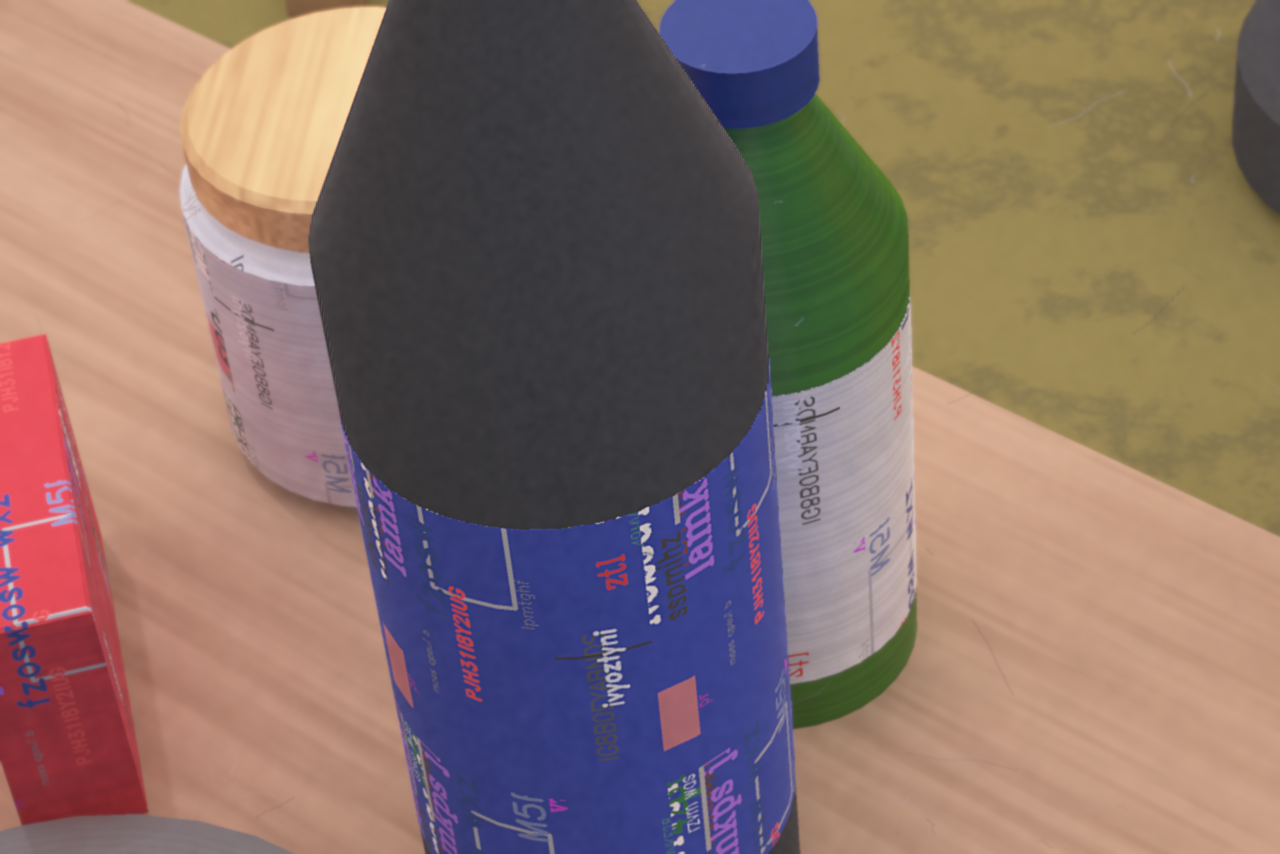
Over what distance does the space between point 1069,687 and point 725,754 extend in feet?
0.443

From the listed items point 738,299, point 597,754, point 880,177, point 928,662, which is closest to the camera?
point 738,299

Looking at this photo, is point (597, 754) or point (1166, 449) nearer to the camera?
point (597, 754)

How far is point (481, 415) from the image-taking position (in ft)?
1.664

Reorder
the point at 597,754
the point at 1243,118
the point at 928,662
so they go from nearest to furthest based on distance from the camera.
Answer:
1. the point at 597,754
2. the point at 928,662
3. the point at 1243,118

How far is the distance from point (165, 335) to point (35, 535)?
0.492 feet

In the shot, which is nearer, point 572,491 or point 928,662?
point 572,491

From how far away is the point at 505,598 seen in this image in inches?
21.14

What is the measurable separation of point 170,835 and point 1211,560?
24.1 cm

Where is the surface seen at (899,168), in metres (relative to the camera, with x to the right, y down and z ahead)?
(0.068, -0.068, 0.823)

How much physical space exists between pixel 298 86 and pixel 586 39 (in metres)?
0.236

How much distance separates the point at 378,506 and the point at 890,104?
0.337 metres

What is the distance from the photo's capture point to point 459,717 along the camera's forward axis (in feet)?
1.858

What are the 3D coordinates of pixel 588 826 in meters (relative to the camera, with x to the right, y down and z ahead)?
(-0.009, 0.073, 0.577)

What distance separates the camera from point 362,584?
0.727 meters

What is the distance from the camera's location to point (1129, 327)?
0.772 m

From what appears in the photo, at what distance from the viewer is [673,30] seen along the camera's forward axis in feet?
1.949

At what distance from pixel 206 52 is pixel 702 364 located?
0.404 metres

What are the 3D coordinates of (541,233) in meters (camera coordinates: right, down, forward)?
(-0.015, -0.030, 0.491)

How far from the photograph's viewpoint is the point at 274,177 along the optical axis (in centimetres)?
68.7

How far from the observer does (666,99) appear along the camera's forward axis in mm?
500

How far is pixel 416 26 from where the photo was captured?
486mm

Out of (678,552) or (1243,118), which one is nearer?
(678,552)
